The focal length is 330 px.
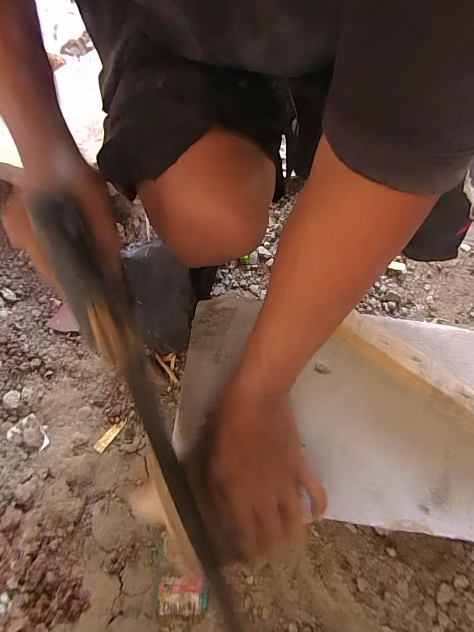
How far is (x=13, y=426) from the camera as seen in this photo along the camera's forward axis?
1.649 ft

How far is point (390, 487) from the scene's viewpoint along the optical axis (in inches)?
12.24

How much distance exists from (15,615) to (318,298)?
548mm

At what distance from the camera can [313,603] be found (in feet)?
1.559

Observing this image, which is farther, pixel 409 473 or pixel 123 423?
pixel 123 423

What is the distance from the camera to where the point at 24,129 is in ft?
0.871

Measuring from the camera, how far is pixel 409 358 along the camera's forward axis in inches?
12.33

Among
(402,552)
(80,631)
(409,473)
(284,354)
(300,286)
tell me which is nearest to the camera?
(300,286)

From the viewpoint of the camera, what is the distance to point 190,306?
46.9cm

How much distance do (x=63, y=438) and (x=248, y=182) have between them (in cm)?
45.7

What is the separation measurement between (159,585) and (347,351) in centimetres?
42.6

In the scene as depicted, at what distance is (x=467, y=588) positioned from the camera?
47.8cm

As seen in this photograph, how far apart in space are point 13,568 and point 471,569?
63.6 centimetres

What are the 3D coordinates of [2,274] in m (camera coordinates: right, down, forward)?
(-0.386, -0.069, 0.550)

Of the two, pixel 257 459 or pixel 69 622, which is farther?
pixel 69 622

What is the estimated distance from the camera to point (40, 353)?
0.534m

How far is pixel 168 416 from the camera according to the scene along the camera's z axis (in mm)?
536

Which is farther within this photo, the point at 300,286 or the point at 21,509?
the point at 21,509

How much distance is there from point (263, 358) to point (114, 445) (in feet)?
1.221

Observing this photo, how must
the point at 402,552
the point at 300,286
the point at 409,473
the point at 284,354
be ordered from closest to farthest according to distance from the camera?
the point at 300,286, the point at 284,354, the point at 409,473, the point at 402,552

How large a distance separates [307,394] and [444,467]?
0.142 m

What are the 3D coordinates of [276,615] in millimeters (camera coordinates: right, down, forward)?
(56, 420, 469)

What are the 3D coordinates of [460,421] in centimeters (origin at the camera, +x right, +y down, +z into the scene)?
(20.3, 9.6, 30.4)
